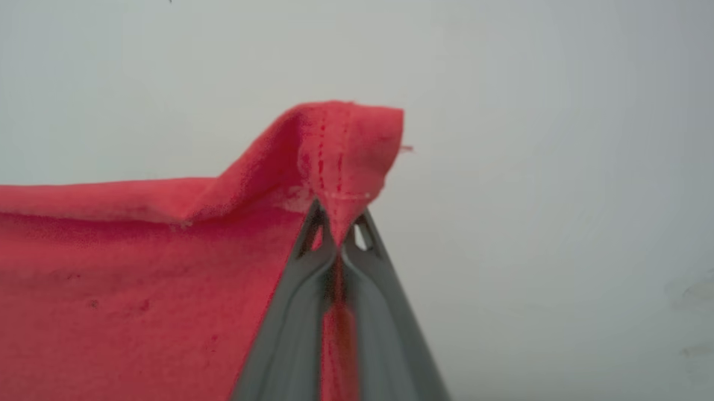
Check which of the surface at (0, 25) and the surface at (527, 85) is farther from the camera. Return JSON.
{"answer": "surface at (0, 25)"}
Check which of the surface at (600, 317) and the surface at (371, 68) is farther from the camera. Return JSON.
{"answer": "surface at (600, 317)"}
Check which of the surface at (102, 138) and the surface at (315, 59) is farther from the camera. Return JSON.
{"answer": "surface at (102, 138)"}
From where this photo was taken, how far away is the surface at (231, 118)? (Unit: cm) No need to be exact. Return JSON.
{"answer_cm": 48}
